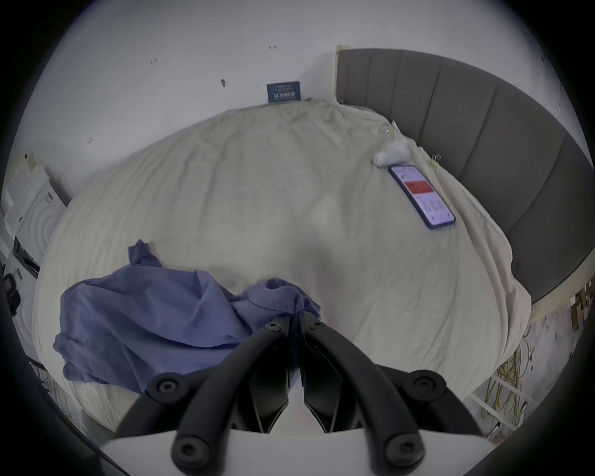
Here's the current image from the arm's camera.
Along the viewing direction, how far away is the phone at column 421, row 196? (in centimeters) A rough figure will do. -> Roughly 27 cm
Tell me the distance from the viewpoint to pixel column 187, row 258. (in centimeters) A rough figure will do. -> Roughly 23 cm
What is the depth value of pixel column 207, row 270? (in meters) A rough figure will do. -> Roughly 0.22 m
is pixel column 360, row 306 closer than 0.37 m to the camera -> Yes
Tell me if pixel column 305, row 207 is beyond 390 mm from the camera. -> No
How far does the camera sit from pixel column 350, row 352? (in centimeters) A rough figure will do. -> Roughly 6 cm
